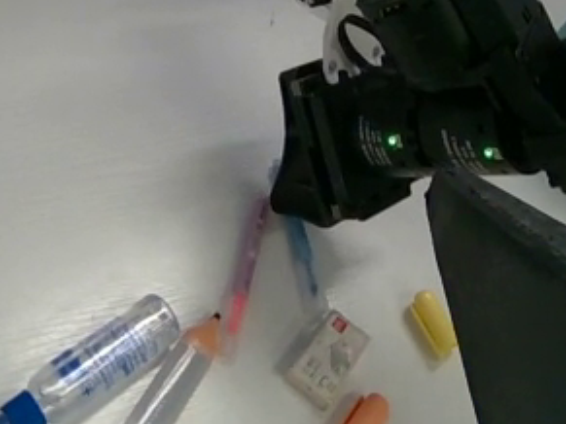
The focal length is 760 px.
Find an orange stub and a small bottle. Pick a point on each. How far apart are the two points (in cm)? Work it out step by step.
Orange stub: pixel (366, 421), depth ≈ 44.0 cm
Small bottle: pixel (123, 351), depth ≈ 42.8 cm
Offset across the image ≈ 14.6 cm
Depth offset = 44.0 - 42.8 = 1.2 cm
Total distance = √(offset across the image² + depth offset²) = √(14.6² + 1.2²) = 14.6 cm
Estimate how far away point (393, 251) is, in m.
0.539
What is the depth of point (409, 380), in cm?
48.3
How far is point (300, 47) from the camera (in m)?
0.641
